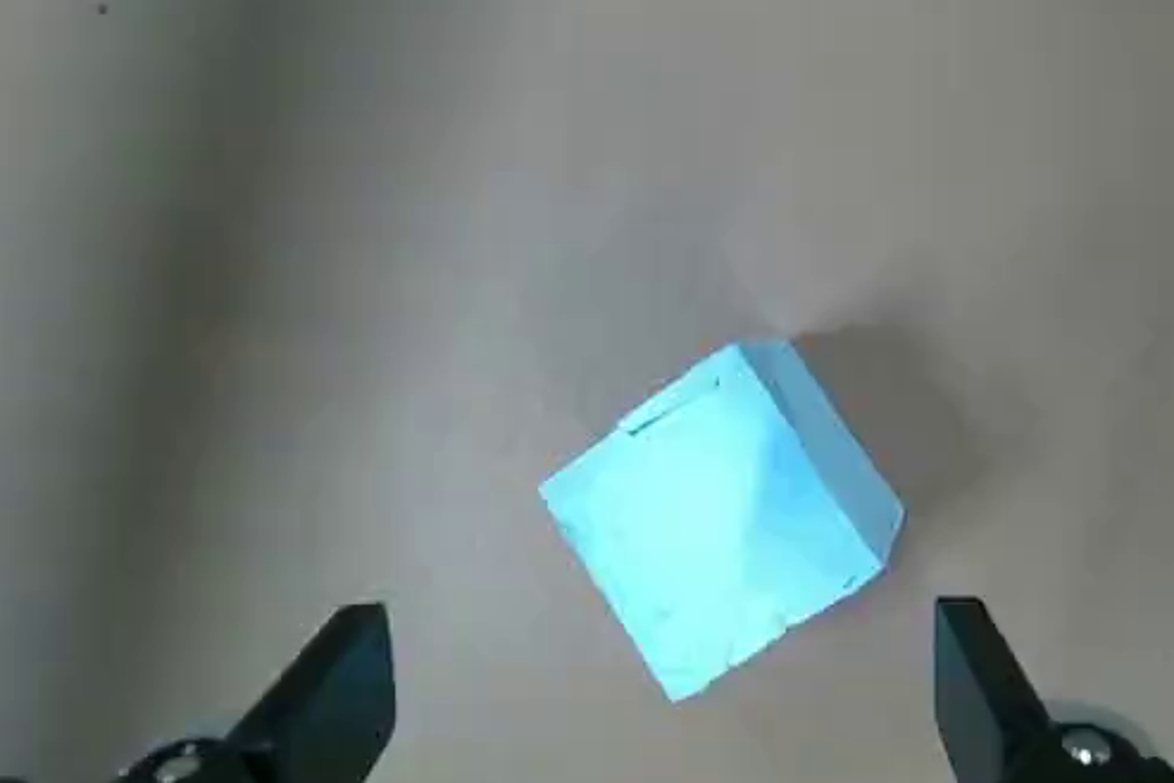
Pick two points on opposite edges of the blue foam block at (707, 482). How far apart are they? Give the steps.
Real size: about 5.9 cm
Edge pixels: (653, 398), (798, 622)
Apparent size = sqrt((798 - 653)^2 + (622 - 398)^2) = 267 px
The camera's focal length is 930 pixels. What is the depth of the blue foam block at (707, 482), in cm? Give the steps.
Depth = focal length * real size / apparent size = 930 * 5.9 / 267 = 20.6 cm
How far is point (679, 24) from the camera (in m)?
0.275
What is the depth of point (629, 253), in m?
0.278
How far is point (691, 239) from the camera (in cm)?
27.3
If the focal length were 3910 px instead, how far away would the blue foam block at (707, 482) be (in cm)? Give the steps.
Depth = focal length * real size / apparent size = 3910 * 5.9 / 267 = 86.4 cm
